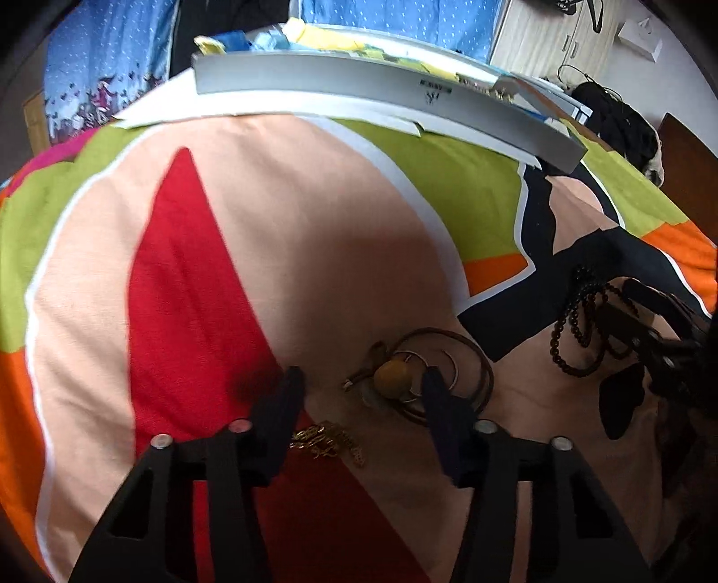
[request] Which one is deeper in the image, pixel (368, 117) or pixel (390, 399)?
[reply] pixel (368, 117)
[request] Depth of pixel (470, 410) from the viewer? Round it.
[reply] 0.09m
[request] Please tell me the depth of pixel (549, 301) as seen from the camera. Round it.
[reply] 0.16m
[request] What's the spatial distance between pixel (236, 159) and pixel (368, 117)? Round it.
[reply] 0.09m
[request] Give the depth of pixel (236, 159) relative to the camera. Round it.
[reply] 0.13m
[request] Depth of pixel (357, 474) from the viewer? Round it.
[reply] 0.11m
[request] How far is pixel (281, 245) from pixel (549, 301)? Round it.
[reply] 0.18m
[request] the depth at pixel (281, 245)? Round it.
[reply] 0.13m
